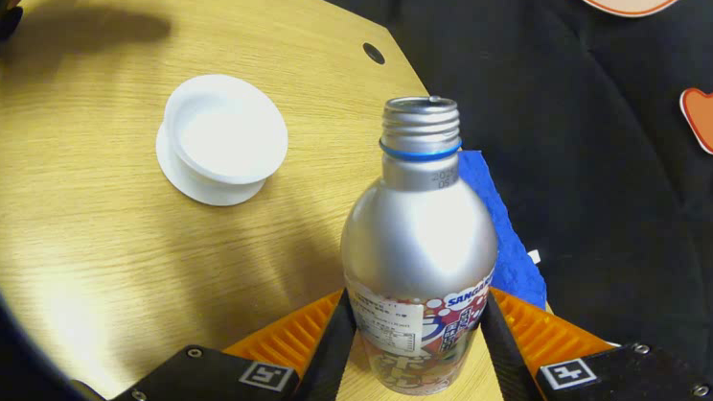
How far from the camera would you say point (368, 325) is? 11.4cm
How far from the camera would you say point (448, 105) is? 8.2cm
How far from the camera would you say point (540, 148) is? 43.5cm
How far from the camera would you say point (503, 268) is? 39.0cm
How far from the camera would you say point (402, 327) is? 10.1cm
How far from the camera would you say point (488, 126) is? 50.1cm
